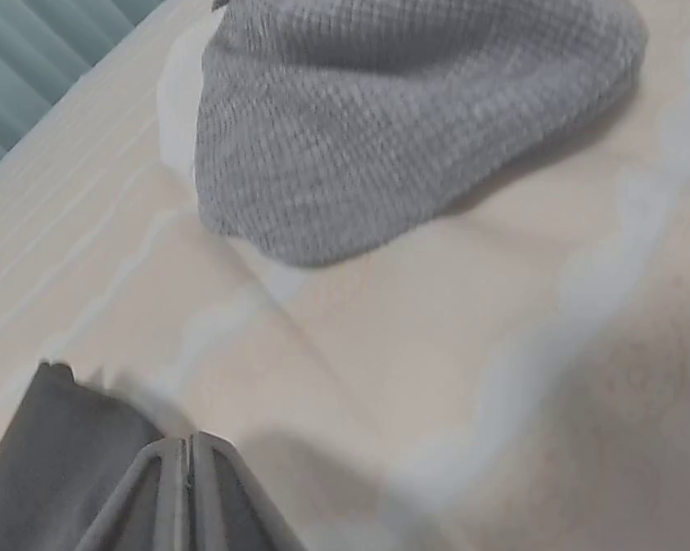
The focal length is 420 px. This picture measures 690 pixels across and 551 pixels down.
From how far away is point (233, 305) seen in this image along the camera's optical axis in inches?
5.65

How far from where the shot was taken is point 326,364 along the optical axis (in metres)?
0.12

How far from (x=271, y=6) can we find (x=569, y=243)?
0.10 metres

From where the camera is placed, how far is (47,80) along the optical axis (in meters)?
0.95

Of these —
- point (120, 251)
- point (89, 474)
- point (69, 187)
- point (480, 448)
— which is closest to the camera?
point (480, 448)

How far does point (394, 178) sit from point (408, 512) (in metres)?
0.08

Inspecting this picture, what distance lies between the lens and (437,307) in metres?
0.11

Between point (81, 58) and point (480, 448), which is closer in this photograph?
point (480, 448)

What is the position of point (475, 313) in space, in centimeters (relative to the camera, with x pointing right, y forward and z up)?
(3.2, 10.8, -0.9)

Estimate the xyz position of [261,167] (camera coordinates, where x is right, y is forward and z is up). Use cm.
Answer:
(-2.6, 13.4, 3.5)

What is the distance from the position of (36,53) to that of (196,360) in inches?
51.23

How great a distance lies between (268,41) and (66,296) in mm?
175

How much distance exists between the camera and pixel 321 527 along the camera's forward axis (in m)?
0.09

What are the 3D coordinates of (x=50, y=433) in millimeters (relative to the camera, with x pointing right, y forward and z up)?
(-90, 111, -56)

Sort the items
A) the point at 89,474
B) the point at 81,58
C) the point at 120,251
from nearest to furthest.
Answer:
the point at 89,474 < the point at 120,251 < the point at 81,58

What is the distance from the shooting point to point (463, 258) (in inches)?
4.61

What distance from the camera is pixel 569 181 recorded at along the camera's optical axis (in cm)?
11.5

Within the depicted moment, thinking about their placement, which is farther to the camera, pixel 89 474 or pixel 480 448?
pixel 89 474

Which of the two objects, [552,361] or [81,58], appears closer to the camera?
[552,361]

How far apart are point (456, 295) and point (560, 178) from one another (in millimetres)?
43

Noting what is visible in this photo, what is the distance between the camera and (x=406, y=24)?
10.1 centimetres

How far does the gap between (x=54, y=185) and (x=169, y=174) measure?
0.749ft

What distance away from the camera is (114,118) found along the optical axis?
378 mm
